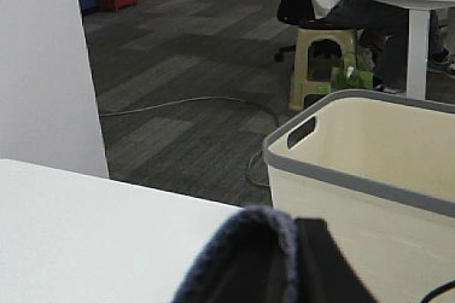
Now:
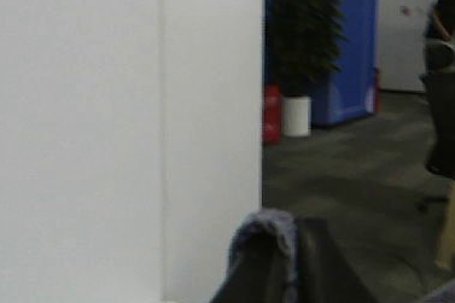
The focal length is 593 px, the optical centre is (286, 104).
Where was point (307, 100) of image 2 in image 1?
out of view
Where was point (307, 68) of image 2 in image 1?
out of view
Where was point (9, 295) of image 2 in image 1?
out of view
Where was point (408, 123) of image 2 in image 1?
out of view
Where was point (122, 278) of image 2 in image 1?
out of view
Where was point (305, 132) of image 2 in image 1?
out of view
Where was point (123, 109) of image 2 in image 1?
out of view
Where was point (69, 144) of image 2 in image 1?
out of view
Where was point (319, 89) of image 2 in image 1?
out of view
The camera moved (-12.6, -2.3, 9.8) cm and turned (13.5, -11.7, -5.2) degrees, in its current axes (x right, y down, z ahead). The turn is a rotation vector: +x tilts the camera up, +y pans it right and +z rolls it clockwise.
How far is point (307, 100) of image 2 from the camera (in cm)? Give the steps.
In image 1: out of view, so can't triangulate
Depth ≈ 612.3 cm
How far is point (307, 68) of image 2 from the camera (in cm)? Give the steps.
In image 1: out of view, so can't triangulate
Depth ≈ 604.3 cm
